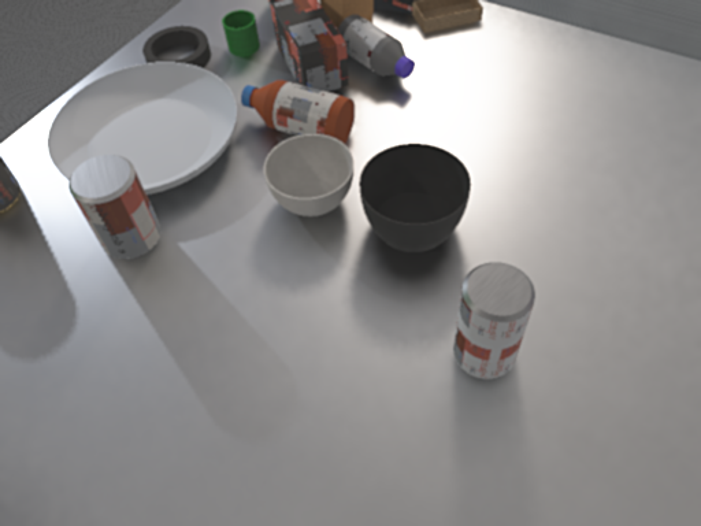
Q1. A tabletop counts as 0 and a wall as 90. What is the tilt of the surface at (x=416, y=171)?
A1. approximately 74°

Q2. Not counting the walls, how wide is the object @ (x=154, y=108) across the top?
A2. approximately 10.0 inches

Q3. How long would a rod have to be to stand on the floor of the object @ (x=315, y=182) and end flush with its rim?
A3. approximately 2.2 inches

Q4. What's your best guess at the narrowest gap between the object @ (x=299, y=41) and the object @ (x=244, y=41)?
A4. approximately 1.1 inches

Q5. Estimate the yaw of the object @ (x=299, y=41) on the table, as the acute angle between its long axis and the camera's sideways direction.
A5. approximately 68°

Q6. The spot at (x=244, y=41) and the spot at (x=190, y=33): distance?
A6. approximately 3.8 inches

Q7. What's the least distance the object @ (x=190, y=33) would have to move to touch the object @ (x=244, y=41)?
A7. approximately 1.1 inches

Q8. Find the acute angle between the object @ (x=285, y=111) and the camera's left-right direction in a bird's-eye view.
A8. approximately 25°

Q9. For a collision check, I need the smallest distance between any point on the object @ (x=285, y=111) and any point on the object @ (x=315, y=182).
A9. approximately 1.0 inches

